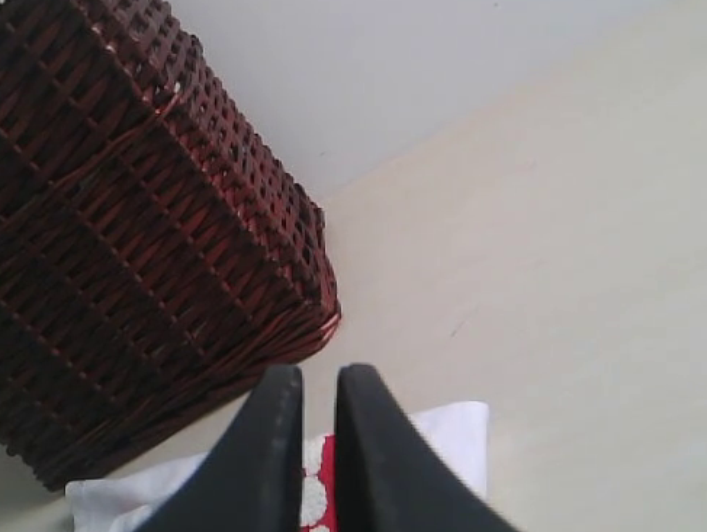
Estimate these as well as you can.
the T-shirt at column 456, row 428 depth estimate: 36.7 centimeters
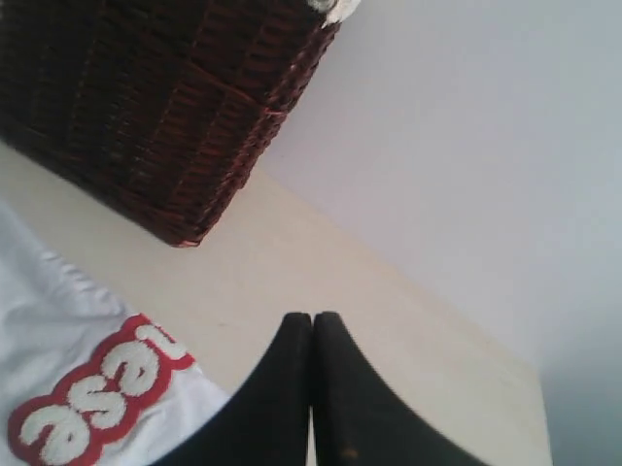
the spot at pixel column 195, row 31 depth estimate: 42.1 centimeters
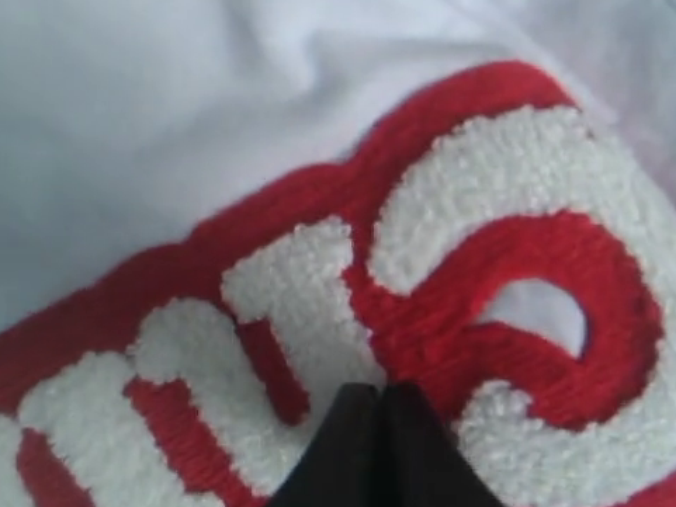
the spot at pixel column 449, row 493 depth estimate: 8.2 centimeters
